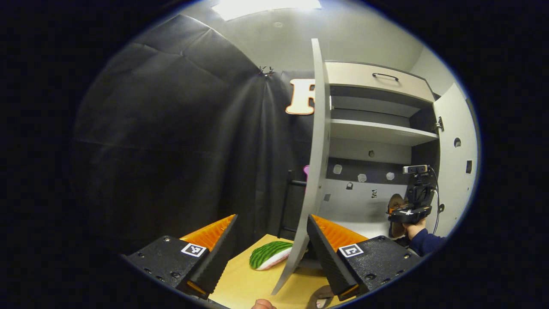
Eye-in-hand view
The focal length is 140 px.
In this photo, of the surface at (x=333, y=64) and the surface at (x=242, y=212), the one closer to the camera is the surface at (x=333, y=64).
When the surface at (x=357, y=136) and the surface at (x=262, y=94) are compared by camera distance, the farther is the surface at (x=262, y=94).
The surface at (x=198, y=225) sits 522 mm from the camera.
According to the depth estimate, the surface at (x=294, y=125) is 825 mm from the camera.
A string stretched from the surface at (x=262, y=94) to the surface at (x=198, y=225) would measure 1036 mm.
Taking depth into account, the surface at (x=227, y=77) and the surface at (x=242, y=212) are 929 mm apart.
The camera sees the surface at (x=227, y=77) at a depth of 587 mm.
